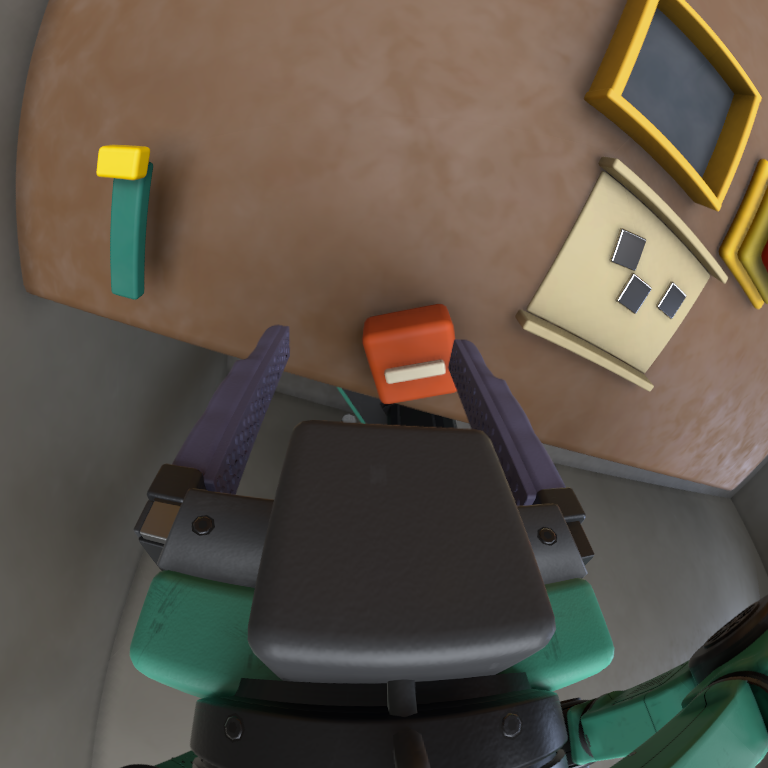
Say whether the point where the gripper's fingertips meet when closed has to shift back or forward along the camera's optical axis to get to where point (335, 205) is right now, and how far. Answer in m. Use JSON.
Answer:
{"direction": "forward", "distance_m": 0.023}

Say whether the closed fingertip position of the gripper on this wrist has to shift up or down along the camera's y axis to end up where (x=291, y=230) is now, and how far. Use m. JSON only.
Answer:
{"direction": "up", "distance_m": 0.081}

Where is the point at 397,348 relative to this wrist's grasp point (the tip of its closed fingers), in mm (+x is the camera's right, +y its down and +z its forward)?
(15, -4, 49)

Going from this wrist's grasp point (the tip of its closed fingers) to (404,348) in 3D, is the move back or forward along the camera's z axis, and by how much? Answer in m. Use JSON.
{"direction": "forward", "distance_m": 0.049}

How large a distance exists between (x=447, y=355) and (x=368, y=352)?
0.052 m

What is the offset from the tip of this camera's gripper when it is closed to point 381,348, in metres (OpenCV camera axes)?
(0.005, -0.004, 0.049)

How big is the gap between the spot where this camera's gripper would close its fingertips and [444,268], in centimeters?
9.0

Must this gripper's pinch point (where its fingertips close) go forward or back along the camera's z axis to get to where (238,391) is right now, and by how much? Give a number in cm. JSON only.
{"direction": "back", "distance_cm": 6.0}

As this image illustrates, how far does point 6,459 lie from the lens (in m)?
0.207

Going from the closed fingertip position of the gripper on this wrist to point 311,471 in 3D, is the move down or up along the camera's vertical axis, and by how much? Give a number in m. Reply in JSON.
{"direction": "down", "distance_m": 0.029}

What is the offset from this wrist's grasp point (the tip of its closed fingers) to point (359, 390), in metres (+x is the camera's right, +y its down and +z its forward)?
(-0.014, 0.024, 0.117)

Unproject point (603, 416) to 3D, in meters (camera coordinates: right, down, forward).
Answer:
(0.229, 0.034, 0.303)

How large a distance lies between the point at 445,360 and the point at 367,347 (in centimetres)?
5.2

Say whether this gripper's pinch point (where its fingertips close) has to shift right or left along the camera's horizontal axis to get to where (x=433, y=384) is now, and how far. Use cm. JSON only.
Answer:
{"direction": "right", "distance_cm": 4.1}

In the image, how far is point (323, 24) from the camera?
0.115 meters

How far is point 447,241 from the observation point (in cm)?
20.5

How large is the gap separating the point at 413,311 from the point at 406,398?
0.062 metres

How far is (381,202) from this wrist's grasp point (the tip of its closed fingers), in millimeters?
96

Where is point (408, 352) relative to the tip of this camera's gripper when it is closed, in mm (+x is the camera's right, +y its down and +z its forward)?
(22, -2, 51)

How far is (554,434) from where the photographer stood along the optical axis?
31.8 centimetres
